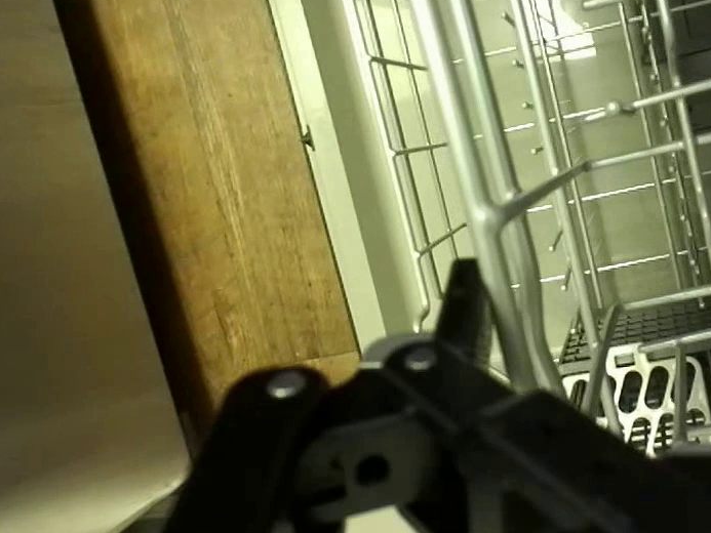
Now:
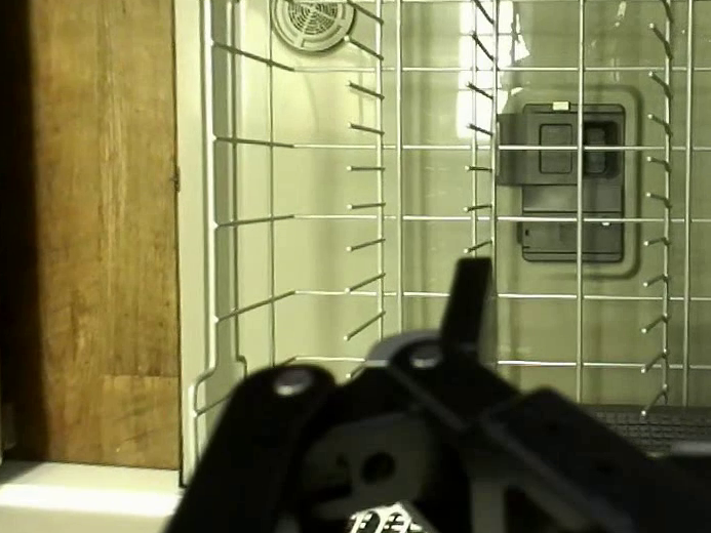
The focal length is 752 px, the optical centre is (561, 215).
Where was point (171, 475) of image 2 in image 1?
hidden
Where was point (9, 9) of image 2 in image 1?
[77, 21]
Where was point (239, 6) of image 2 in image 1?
out of view
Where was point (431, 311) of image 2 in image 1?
[608, 214]
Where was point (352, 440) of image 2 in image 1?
on the gripper
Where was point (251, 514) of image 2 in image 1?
on the gripper
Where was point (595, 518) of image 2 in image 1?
on the gripper
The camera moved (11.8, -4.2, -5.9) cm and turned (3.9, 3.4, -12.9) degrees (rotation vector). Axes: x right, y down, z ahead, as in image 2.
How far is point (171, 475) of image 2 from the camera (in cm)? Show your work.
In image 1: hidden, so can't triangulate
Estimated depth ≈ 90.1 cm
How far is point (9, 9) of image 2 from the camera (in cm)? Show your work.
In image 1: (77, 21)
Lens distortion: small
Without the rotation = (77, 21) rotated by (-3.9, -3.4, 12.9) degrees = (74, -41)
Shift in x = 74 - 9 = 65 px
Pixels from centre = 74 - 561 = -487 px
Depth = (focal length * move right - pixels from centre * move ahead) / shift = (752 * 11.8 - (-487) * (-5.9)) / 65 = (8873.6 - 2873.3) / 65 = 6000.3 / 65 = 92.3 cm
